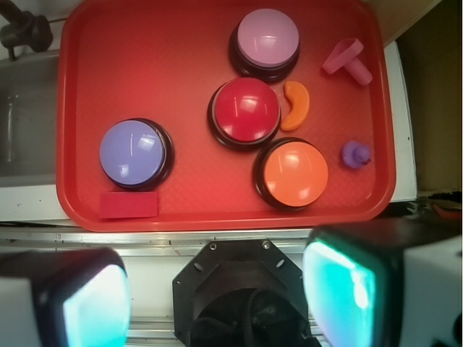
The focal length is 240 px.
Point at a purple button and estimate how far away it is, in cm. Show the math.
Position in the image: (134, 152)
Edge pixels: (133, 119), (133, 188)
Size in pixels = 188 - 119 = 69 px
Real size ≈ 7.8 cm
Depth = focal length · real size / size in pixels = 240 · 7.8 / 69 = 27.1 cm
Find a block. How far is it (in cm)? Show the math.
Position in the image: (129, 204)
Edge pixels: (100, 205), (157, 205)
Size in pixels = 157 - 100 = 57 px
Real size ≈ 6.7 cm
Depth = focal length · real size / size in pixels = 240 · 6.7 / 57 = 28.2 cm
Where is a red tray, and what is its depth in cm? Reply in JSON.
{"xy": [196, 65], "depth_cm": 30.2}
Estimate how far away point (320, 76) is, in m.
0.302
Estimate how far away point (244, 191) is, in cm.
29.5
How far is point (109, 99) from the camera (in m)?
0.298
